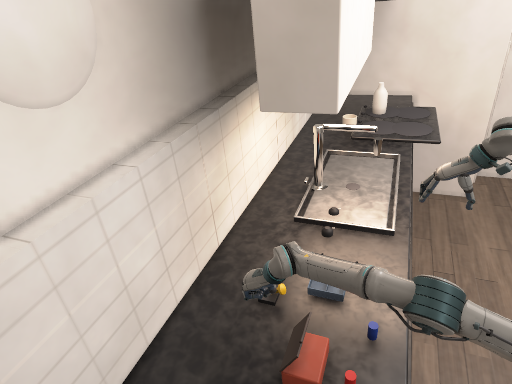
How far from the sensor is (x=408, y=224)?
146.9cm

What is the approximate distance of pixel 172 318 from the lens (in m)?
1.155

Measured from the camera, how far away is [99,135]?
88.8 cm

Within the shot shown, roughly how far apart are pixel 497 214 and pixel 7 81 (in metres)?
3.454

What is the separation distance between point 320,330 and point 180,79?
930mm

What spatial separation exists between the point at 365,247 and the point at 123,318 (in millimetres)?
904

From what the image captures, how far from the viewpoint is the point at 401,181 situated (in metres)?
1.773

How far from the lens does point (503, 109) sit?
125.08 inches

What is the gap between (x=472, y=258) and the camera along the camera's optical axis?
2.564 m

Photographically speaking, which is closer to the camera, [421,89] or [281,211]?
[281,211]

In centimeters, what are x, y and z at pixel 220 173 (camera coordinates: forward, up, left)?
(136.7, 7.2, 13.9)

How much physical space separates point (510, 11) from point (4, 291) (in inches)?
127.67

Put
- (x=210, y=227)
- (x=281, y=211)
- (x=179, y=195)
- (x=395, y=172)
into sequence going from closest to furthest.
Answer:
1. (x=179, y=195)
2. (x=210, y=227)
3. (x=281, y=211)
4. (x=395, y=172)

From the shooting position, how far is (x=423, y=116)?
7.963 feet

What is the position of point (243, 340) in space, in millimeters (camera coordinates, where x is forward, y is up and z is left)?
(1059, -449, 38)

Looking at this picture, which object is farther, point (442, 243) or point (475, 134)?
point (475, 134)

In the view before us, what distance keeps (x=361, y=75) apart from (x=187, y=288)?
2.530 meters

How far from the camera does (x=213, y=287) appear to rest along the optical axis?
1.258 m

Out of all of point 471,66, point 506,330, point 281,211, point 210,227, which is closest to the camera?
point 506,330

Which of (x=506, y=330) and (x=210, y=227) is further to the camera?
(x=210, y=227)

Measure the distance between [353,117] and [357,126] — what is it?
35.11 inches

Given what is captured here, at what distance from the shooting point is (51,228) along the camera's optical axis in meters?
0.698

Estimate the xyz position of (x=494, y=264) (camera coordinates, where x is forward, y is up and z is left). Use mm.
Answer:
(2494, -517, -1700)
